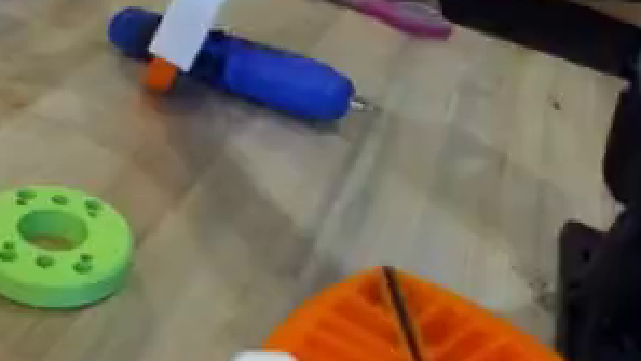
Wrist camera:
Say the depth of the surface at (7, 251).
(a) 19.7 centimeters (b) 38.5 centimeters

(b)

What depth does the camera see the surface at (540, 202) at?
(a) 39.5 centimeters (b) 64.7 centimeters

(b)

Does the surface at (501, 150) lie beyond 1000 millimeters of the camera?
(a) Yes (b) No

(b)

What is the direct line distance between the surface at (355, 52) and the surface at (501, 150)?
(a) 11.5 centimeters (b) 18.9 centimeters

(b)

